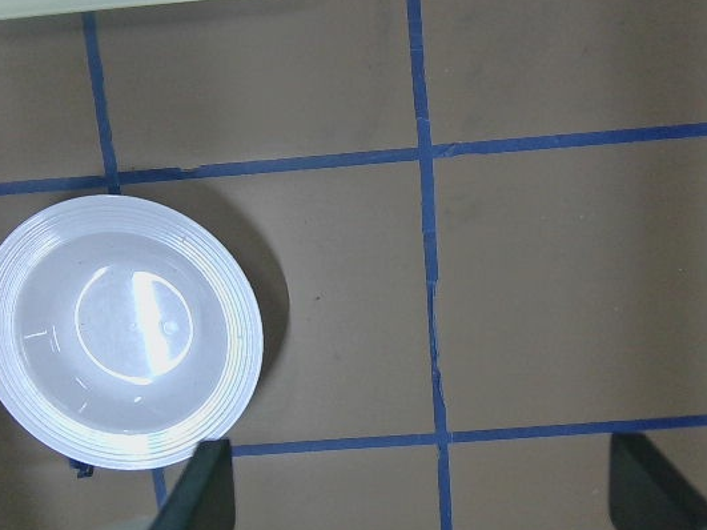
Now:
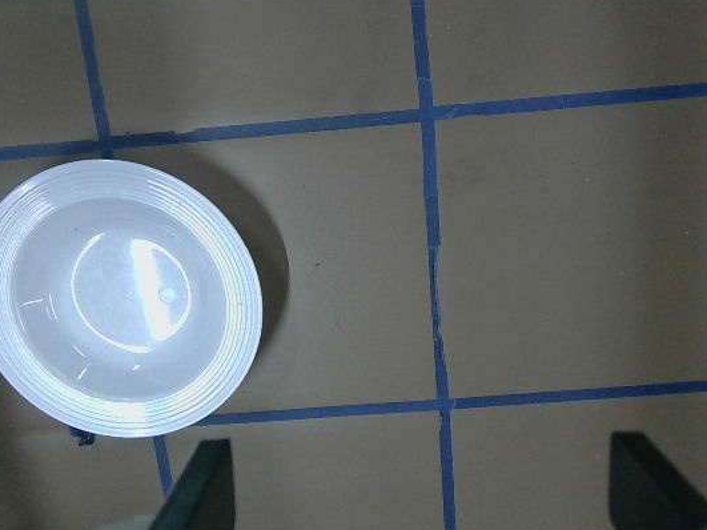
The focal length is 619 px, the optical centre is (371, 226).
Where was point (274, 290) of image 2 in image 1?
[275, 324]
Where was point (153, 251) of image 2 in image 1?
[156, 283]
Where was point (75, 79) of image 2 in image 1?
[84, 117]
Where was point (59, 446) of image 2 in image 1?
[58, 479]
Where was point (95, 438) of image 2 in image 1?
[94, 470]
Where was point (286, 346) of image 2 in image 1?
[286, 379]
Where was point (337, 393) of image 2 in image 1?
[336, 426]
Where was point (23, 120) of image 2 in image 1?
[32, 156]
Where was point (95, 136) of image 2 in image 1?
[102, 172]
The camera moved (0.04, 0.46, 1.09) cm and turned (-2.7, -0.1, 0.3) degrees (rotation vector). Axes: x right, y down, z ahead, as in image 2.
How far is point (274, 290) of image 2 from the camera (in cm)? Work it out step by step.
Same point in image 1: (275, 324)
Lens distortion: small
Corrected for the turn = (275, 324) rotated by (2.7, 0.1, -0.3) degrees = (277, 295)
Parallax in y = 295 - 290 = 5 px, too small to triangulate
Estimated depth ≈ 49.8 cm
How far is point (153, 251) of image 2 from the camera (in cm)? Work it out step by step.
Same point in image 1: (156, 283)
Lens distortion: small
Corrected for the turn = (156, 283) rotated by (2.7, 0.1, -0.3) degrees = (158, 255)
Parallax in x = 158 - 153 = 5 px, too small to triangulate
Estimated depth ≈ 48.3 cm
